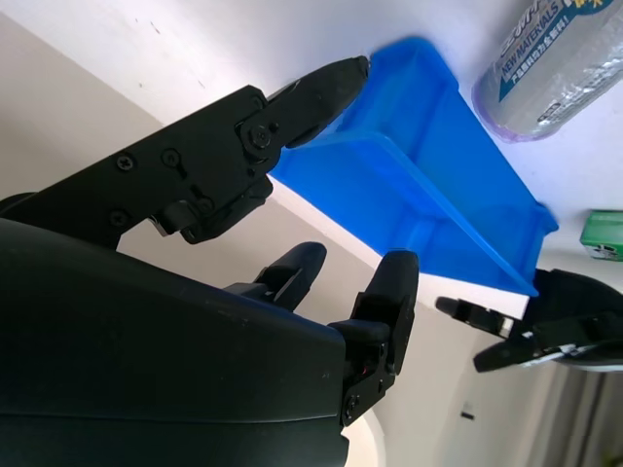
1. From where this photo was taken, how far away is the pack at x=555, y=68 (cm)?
16.1
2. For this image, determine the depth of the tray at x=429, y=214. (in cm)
43.6
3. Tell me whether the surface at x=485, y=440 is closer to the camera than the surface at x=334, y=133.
Nope
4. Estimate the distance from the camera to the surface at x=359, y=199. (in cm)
39.3
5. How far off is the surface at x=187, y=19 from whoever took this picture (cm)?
32.6
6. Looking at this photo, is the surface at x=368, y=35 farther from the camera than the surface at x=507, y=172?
Nope
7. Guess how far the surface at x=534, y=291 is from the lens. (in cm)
35.4
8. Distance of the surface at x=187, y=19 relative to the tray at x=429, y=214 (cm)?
30.9
